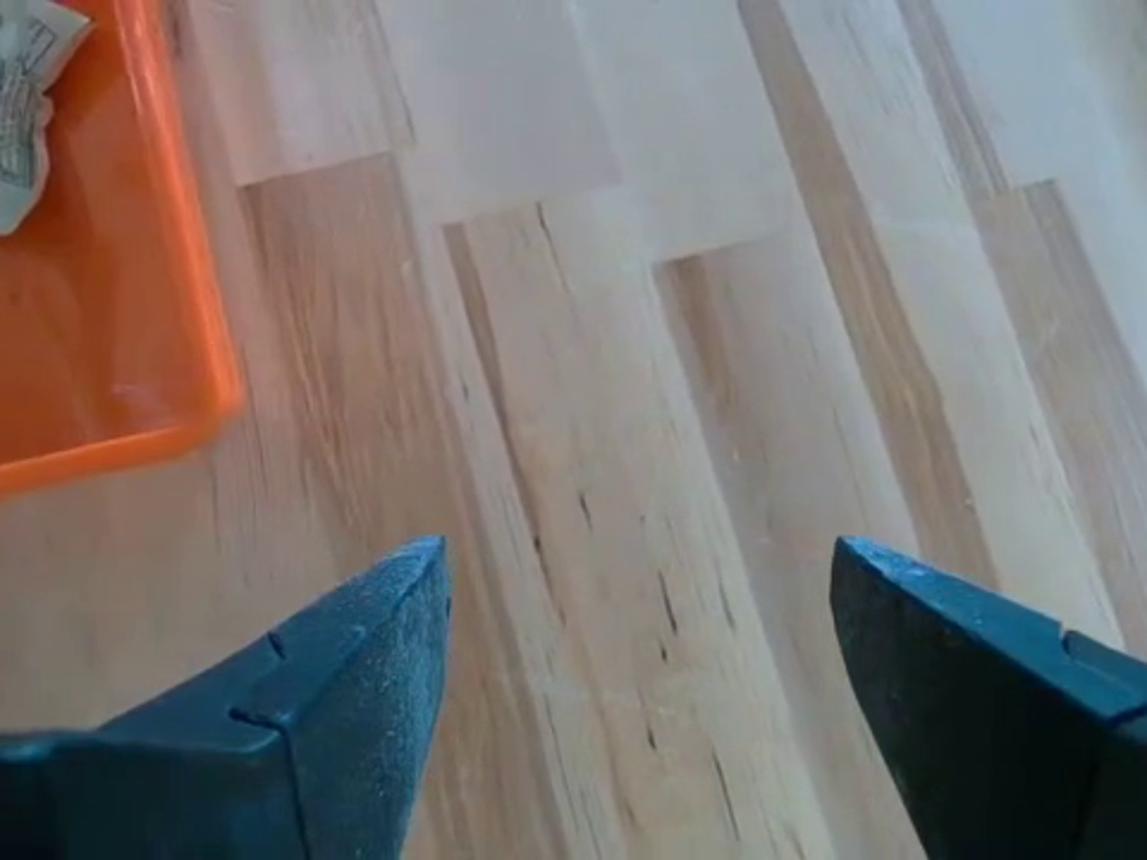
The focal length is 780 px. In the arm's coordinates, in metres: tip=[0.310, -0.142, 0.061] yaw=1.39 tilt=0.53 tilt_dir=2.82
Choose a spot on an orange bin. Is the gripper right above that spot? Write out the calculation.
Orange bin: at (17, 359)
Where the gripper would land: (597, 566)
Offset right in the picture: about -0.130 m
Offset up in the picture: about 0.045 m
Picture right, in the arm's axes = (cos(yaw), sin(yaw)) = (cos(1.39), sin(1.39)) = (0.180, 0.984)
Picture up, in the arm's axes = (-sin(yaw), cos(yaw)) = (-0.984, 0.180)
Move = offset right * picture right + offset up * picture up = -0.130 * (0.180, 0.984) + 0.045 * (-0.984, 0.180) = (-0.068, -0.120) m
Target = tip + move = (0.310, -0.142) + (-0.068, -0.120) = (0.242, -0.262) m
Distance to move = sqrt((-0.068)^2 + (-0.120)^2) = 0.138 m
Lined up (within 0.02 m)? 0.138 >= 0.02, so no
